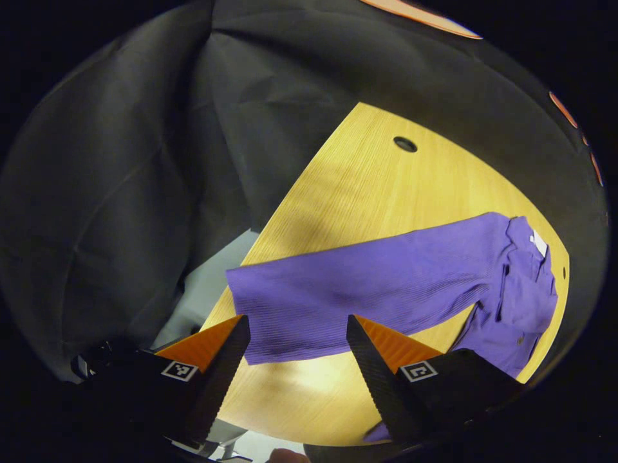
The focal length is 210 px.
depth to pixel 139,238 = 439 mm
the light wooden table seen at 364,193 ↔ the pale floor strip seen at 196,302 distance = 969 mm
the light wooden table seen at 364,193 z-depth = 296 mm
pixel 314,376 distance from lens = 180 mm
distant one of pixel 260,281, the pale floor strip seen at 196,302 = the pale floor strip seen at 196,302
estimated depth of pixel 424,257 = 256 mm
